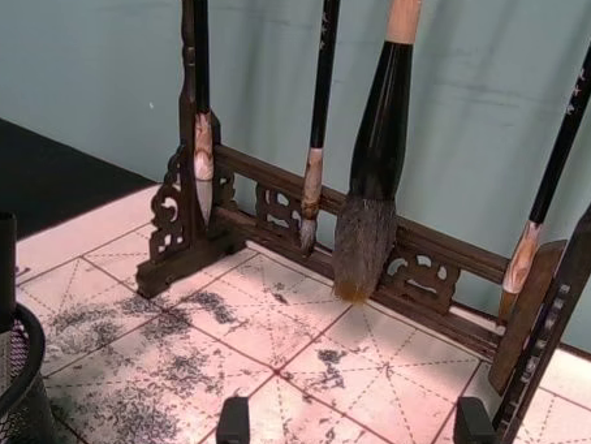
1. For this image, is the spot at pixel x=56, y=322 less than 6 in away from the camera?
Nope
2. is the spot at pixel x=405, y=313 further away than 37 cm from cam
Nope
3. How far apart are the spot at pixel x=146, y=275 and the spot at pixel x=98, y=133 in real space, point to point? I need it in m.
0.258 m
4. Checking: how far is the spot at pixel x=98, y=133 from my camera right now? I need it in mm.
553 mm
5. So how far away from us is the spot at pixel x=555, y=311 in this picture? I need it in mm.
221 mm
